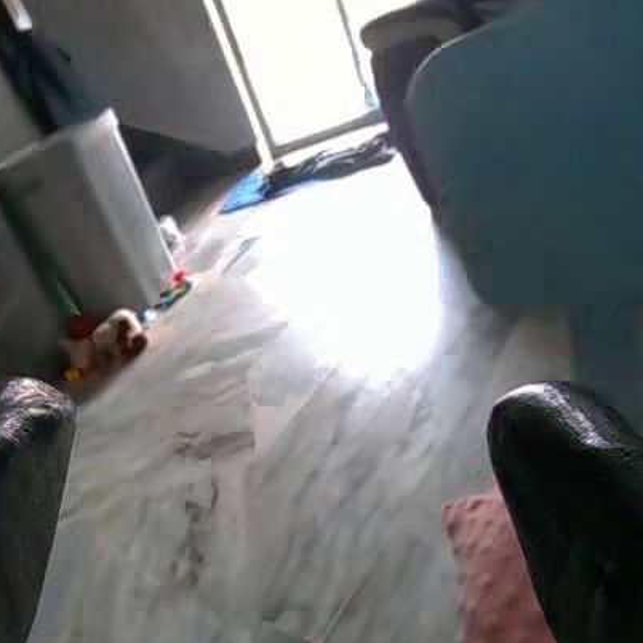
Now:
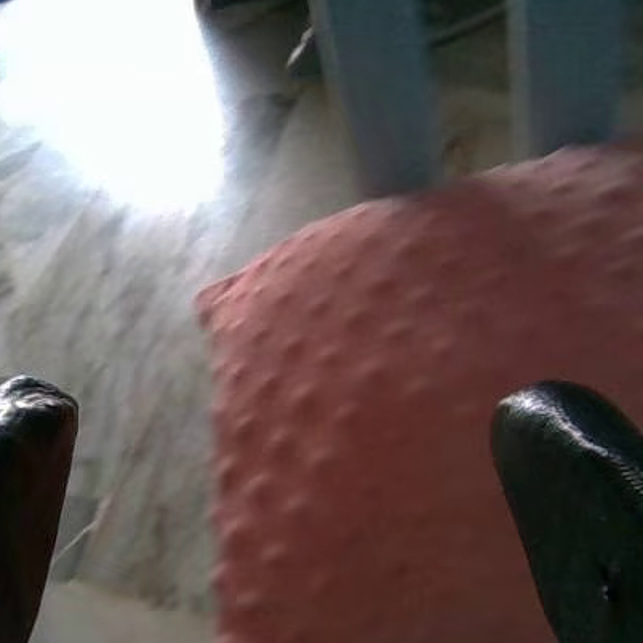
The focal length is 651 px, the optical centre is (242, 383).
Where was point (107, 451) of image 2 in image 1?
[321, 602]
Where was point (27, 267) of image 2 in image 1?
[268, 427]
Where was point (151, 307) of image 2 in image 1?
[372, 480]
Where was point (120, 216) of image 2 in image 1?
[351, 395]
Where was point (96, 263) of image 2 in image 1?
[327, 433]
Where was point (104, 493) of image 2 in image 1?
[315, 638]
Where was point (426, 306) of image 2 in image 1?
hidden
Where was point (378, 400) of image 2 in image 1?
hidden
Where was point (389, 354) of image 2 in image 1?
hidden
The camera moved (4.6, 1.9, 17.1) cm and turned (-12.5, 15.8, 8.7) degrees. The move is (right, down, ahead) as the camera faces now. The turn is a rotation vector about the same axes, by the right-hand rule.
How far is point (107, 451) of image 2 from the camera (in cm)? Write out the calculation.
Same point in image 1: (321, 602)
Lens distortion: small
Without the rotation = (321, 602) rotated by (12.5, -15.8, -8.7) degrees = (161, 452)
Shift in x = 161 − 107 = 54 px
Pixels from centre = 161 − 242 = -81 px
Depth = (focal length × move right − pixels from centre × move ahead) / shift = (651 × 4.6 − (-81) × 17.1) / 54 = (2994.6 − (-1385.1)) / 54 = 4379.7 / 54 = 81.1 cm
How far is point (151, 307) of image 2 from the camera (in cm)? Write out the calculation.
Same point in image 1: (372, 480)
Lens distortion: small
Without the rotation = (372, 480) rotated by (12.5, -15.8, -8.7) degrees = (193, 330)
Shift in x = 193 − 151 = 42 px
Pixels from centre = 193 − 242 = -49 px
Depth = (focal length × move right − pixels from centre × move ahead) / shift = (651 × 4.6 − (-49) × 17.1) / 42 = (2994.6 − (-837.9)) / 42 = 3832.5 / 42 = 91.2 cm
